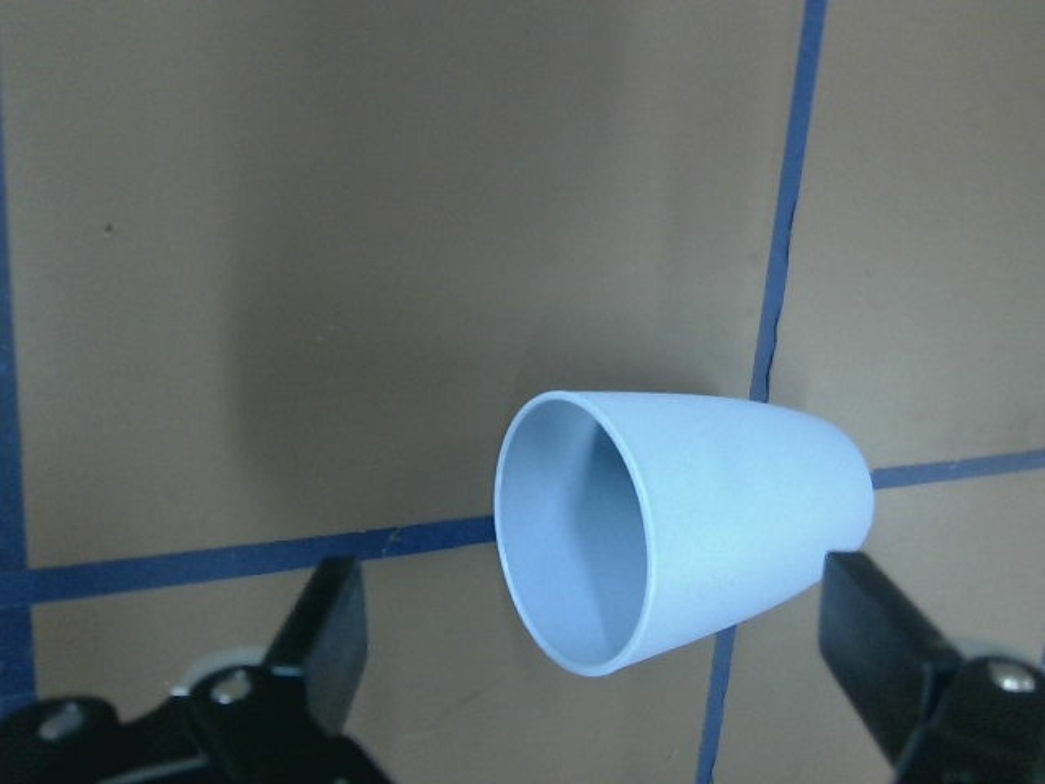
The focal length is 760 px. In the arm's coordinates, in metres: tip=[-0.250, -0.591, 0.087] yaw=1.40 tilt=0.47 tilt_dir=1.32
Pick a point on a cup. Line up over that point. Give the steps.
Cup: at (688, 523)
Where the gripper would land: (446, 451)
Gap right in the picture ≈ 0.036 m
Gap up in the picture ≈ -0.002 m
Picture right, in the arm's axes = (cos(yaw), sin(yaw)) = (cos(1.40), sin(1.40)) = (0.170, 0.985)
Picture up, in the arm's axes = (-sin(yaw), cos(yaw)) = (-0.985, 0.170)
Move = gap right × picture right + gap up × picture up = 0.036 × (0.170, 0.985) + (-0.002) × (-0.985, 0.170) = (0.008, 0.035) m
Goal = tip + move = (-0.250, -0.591) + (0.008, 0.035) = (-0.242, -0.556) m
Distance to move = √(0.008² + 0.035²) = 0.036 m
Lined up already (within 0.02 m)? 0.036 ≥ 0.02, so no
